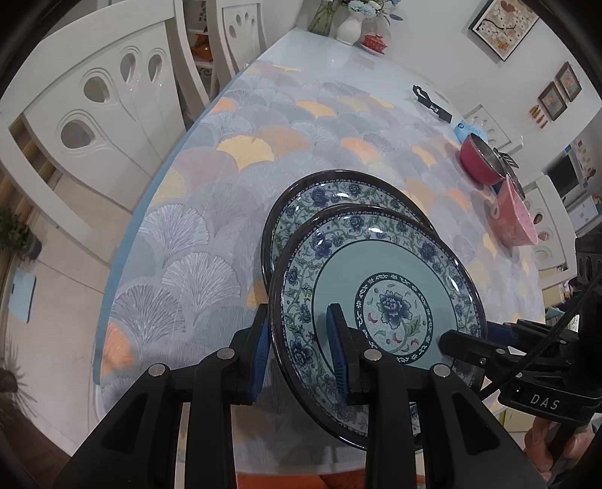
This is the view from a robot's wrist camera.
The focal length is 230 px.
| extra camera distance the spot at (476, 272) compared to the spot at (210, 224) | 7.6 cm |
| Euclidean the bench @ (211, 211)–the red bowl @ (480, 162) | 46.0 cm |
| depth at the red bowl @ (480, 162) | 31.4 cm |
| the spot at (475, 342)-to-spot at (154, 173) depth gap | 19.2 cm |
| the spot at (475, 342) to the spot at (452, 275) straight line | 7.3 cm |
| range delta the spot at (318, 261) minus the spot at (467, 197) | -17.3 cm |
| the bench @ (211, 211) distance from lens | 17.0 cm |
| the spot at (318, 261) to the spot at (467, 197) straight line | 34.4 cm |
